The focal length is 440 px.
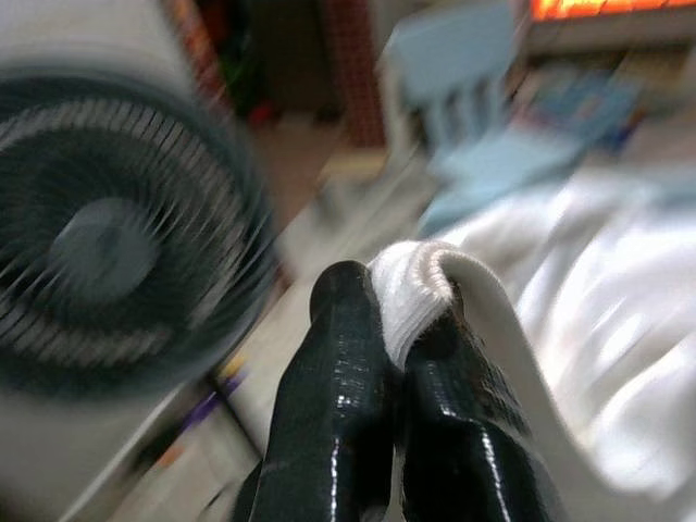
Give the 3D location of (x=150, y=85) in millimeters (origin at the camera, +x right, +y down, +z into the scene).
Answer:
(-156, -137, 331)

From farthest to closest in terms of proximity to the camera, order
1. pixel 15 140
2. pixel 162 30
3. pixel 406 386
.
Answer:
pixel 162 30, pixel 15 140, pixel 406 386

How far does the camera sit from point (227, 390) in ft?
2.168

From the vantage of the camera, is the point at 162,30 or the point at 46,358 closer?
the point at 46,358

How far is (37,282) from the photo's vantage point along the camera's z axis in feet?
1.120

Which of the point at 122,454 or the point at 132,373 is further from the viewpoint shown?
the point at 122,454

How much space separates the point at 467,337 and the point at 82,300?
385 mm

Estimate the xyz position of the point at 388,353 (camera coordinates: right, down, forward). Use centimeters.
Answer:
(0.5, 1.3, 6.3)

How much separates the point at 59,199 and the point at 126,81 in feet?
0.349

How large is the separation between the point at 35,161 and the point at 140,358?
182mm

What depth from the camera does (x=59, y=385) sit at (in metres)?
0.351

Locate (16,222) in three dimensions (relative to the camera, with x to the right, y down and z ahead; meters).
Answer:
(-0.256, -0.031, 0.326)

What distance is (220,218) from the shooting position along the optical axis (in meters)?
0.399

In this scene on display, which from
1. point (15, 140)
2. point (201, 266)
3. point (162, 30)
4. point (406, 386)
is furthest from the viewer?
point (162, 30)

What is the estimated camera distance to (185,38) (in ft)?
3.142

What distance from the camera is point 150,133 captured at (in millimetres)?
352

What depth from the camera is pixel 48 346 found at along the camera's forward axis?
356 mm

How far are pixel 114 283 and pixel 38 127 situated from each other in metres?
0.128

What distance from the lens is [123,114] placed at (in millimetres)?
338

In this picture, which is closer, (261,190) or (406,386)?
(406,386)

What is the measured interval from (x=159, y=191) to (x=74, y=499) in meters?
0.849

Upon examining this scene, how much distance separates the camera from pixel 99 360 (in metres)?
0.374

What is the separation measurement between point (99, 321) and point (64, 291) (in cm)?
3.9
